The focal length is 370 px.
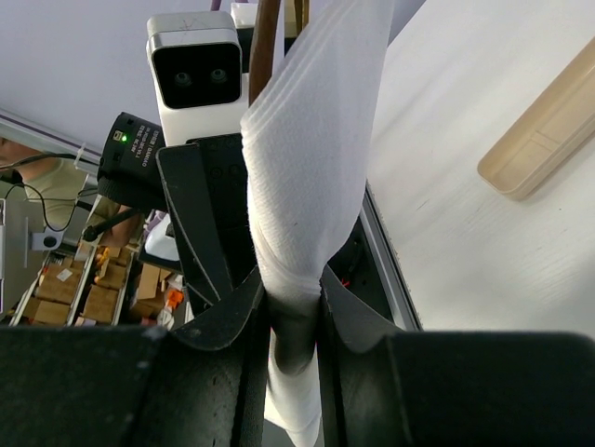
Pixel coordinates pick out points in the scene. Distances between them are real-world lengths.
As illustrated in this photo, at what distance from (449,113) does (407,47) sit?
0.548ft

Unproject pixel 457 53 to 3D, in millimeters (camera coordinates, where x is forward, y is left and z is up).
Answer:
(424, -187, 199)

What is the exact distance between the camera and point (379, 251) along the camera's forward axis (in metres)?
0.421

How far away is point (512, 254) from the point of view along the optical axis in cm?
29.3

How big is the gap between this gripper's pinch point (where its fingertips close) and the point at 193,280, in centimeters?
6.5

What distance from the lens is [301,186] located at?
98 millimetres

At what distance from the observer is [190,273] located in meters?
0.188

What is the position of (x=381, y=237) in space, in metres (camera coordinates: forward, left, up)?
(0.428, -0.097, -0.017)

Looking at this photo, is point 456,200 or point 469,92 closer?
point 456,200

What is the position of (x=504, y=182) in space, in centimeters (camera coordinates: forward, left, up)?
(31.3, -17.8, 3.5)

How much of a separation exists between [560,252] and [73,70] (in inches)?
26.46

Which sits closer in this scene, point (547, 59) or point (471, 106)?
point (547, 59)

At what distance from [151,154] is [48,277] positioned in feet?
11.777

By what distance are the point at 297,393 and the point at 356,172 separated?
84 millimetres

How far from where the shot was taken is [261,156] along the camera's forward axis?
0.295ft

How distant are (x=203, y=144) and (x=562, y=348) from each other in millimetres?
190

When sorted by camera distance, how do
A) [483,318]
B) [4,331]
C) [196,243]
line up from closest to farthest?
[4,331] < [196,243] < [483,318]

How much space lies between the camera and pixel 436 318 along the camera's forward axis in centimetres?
33.1

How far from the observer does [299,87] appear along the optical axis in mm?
89

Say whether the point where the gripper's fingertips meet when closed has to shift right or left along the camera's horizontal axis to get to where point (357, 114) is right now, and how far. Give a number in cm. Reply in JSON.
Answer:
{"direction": "right", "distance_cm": 2.0}

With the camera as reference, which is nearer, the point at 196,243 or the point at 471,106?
the point at 196,243

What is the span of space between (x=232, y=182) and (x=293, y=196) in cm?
10.7

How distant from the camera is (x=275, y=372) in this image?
0.410 feet

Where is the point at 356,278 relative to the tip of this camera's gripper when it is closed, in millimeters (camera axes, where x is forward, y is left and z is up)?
(276, -70, -47)

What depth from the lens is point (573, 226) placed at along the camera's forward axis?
262mm

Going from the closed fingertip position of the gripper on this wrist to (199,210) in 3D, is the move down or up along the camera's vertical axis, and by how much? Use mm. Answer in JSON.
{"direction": "up", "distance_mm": 24}

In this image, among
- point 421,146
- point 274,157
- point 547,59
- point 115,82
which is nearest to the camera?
point 274,157
